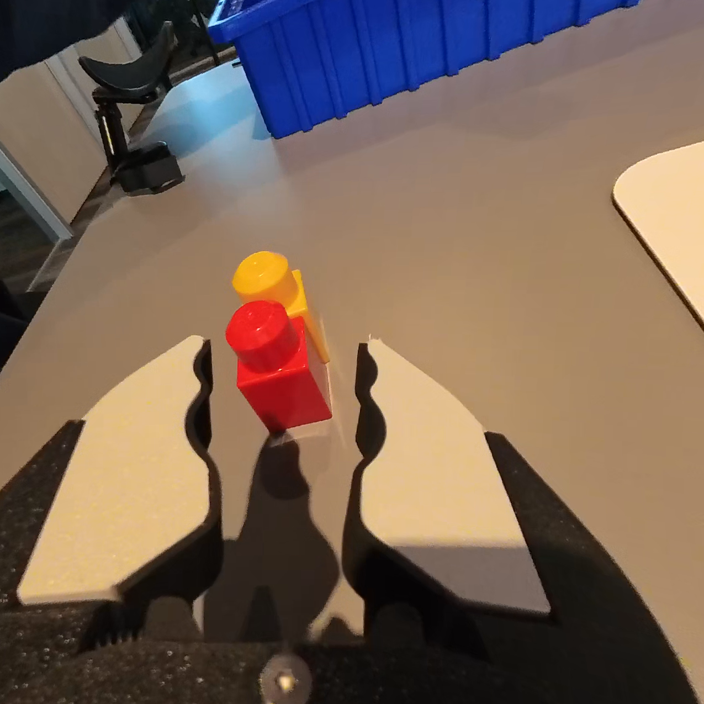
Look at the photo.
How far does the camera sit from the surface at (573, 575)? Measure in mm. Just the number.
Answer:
71
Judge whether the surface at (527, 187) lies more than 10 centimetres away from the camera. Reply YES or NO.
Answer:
YES.
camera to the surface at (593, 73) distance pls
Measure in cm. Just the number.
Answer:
33.6
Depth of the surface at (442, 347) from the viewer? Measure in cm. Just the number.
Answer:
21.6
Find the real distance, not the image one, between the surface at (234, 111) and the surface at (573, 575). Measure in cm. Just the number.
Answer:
56.3
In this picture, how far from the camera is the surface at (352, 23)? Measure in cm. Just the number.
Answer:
36.0
